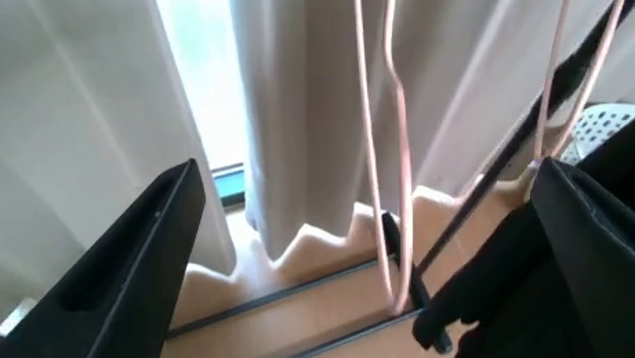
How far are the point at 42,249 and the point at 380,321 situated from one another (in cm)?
78.0

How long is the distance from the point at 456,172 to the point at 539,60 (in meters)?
0.428

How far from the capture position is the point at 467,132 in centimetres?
107.5

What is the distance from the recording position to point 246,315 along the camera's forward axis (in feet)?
3.806

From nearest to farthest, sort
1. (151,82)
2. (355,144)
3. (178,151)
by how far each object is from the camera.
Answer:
(151,82), (178,151), (355,144)

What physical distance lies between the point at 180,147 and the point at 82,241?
10.21 inches

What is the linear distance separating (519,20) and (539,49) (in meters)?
0.080

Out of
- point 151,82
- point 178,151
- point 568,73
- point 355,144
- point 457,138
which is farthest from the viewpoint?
point 457,138

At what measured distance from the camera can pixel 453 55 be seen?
741 millimetres

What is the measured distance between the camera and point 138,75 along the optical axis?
581 millimetres

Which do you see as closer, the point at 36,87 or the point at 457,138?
the point at 36,87

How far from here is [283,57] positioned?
24.40 inches

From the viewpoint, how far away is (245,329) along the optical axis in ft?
3.752

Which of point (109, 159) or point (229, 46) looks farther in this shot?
point (109, 159)

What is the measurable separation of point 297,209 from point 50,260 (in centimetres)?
52.1

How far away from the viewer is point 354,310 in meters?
1.177

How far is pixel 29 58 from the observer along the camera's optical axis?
52.8 centimetres

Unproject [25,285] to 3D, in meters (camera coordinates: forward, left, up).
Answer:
(0.974, 0.615, -0.225)

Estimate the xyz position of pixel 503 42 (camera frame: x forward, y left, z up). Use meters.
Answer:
(0.835, -0.347, 0.256)

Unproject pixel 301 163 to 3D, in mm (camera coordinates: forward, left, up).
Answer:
(928, 31, 31)

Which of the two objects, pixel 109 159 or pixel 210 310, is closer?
pixel 109 159

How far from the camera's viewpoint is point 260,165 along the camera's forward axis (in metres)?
0.775

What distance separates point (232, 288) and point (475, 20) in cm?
87.1
